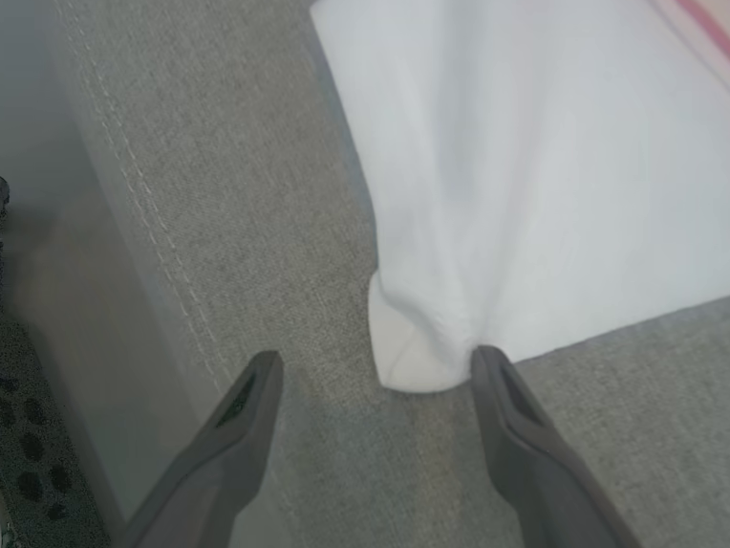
At what distance from the camera does the spot at pixel [261, 446] appear? Tell me briefly.
Answer:
Around 8.3 cm.
How far away does the spot at pixel [622, 307] sit from the point where this was shot? Tell me briefly.
Answer:
11.0 cm or so.
For the spot at pixel [632, 384] and the spot at pixel [81, 209], which is farther from the camera? Tell me briefly.
Answer:
The spot at pixel [81, 209] is further away.
